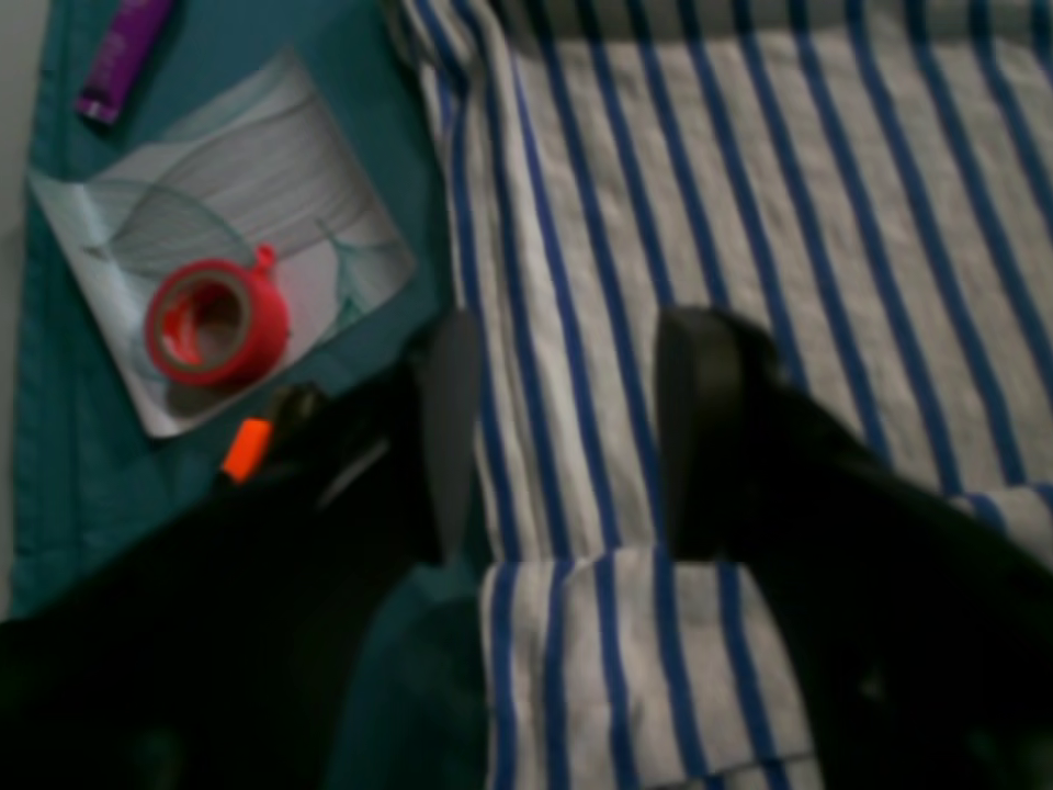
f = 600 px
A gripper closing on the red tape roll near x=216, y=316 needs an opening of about 2.0 inches.
